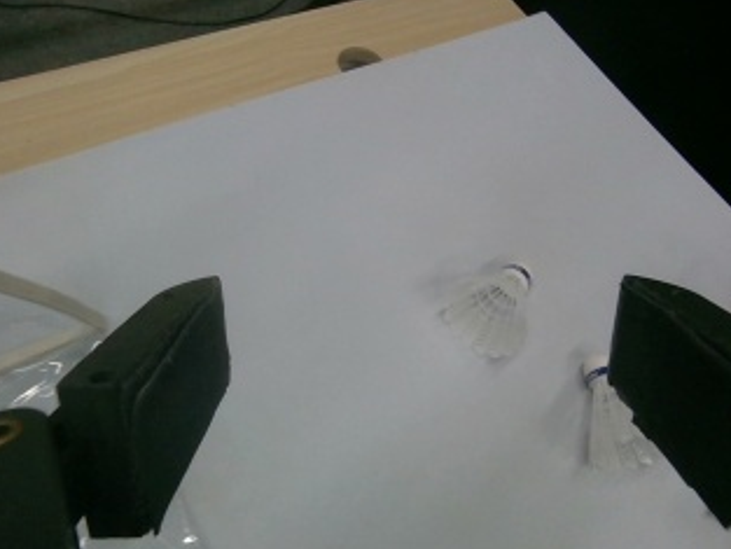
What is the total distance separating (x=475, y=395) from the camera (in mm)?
367

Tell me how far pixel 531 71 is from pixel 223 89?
318 mm

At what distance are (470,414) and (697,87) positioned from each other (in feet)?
2.356

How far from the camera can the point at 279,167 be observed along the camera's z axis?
408 mm

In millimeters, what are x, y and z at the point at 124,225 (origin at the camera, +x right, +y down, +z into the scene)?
(-169, -34, 357)

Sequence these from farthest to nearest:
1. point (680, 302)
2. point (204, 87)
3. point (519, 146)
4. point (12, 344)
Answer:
point (519, 146) → point (204, 87) → point (12, 344) → point (680, 302)

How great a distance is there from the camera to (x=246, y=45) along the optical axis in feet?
1.578

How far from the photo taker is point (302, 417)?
332 millimetres

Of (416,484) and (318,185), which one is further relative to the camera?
(318,185)

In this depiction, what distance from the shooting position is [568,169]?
486 millimetres

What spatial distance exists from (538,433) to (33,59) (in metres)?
1.380

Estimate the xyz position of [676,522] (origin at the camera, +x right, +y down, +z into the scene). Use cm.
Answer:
(22.4, 17.9, 36.1)

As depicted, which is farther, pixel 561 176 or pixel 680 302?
pixel 561 176

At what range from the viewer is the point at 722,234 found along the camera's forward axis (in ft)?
1.627

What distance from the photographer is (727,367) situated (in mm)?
70

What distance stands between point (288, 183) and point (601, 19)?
2.785 ft

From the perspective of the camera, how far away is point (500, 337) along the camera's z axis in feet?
1.282

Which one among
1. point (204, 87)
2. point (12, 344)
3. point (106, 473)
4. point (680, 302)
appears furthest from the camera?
point (204, 87)

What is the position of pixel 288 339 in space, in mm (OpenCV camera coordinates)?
(-53, 45, 351)

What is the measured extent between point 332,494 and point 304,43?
0.413m

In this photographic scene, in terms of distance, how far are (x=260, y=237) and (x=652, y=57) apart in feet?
2.631

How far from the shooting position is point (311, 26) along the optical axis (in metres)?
0.513

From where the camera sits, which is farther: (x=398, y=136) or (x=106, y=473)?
(x=398, y=136)
